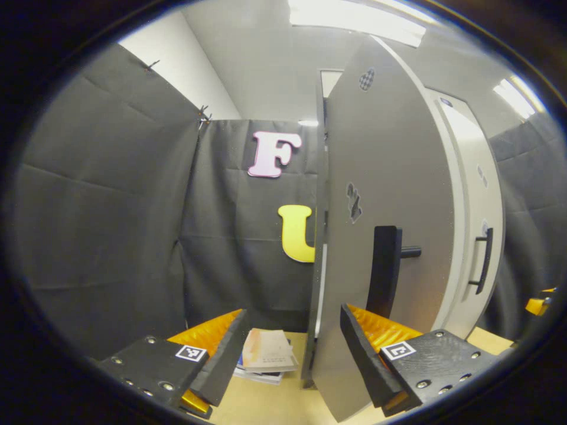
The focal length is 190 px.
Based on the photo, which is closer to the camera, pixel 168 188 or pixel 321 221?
pixel 321 221

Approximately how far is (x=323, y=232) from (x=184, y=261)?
33.14 inches

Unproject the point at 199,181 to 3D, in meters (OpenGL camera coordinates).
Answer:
(-0.464, 0.194, -0.952)

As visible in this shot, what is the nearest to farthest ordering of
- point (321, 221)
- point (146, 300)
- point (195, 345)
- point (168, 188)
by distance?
point (195, 345), point (321, 221), point (146, 300), point (168, 188)

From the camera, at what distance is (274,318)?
0.847 metres

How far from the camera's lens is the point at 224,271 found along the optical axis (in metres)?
0.877

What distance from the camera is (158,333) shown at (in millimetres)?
576

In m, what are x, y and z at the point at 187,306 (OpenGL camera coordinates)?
(-0.543, -0.590, -0.834)

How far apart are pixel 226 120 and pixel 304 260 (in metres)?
1.076

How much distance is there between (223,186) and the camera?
0.958 m

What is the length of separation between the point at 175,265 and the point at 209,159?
2.231 ft

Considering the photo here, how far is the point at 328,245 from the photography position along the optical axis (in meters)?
0.333

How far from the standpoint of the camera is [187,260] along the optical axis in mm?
873

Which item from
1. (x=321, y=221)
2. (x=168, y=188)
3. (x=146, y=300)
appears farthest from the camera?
(x=168, y=188)

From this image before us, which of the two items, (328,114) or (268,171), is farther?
(268,171)

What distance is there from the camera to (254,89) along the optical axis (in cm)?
203.2

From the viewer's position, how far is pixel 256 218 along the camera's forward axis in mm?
933

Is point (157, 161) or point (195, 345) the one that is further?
point (157, 161)

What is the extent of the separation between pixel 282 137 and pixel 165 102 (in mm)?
728

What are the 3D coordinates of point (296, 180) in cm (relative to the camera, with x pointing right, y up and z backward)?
(7.0, 19.4, -98.3)

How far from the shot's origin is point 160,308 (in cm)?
65.0

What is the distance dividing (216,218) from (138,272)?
0.502 meters

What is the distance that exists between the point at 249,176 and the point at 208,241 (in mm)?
441
